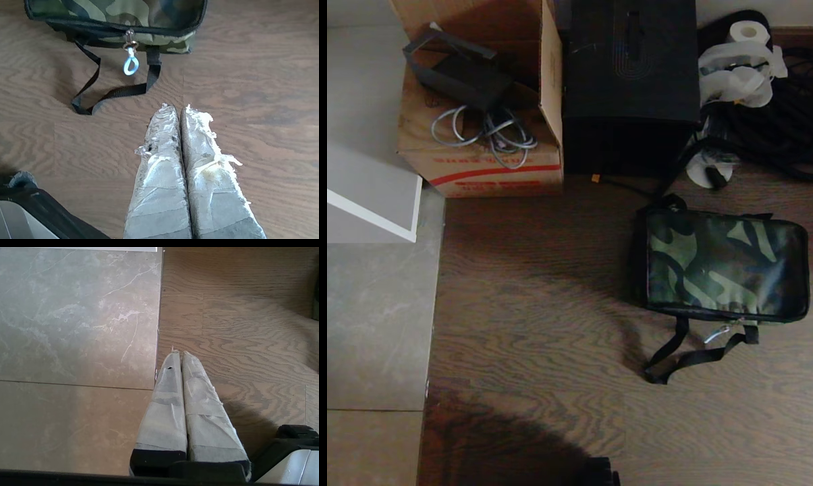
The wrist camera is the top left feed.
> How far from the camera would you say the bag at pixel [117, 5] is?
46 centimeters.
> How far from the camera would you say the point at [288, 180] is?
61 centimeters.
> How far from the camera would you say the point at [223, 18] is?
62 centimeters.
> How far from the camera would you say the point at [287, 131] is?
61 centimeters.
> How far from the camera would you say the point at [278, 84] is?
61 centimeters.
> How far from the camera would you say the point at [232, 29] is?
62 centimeters.
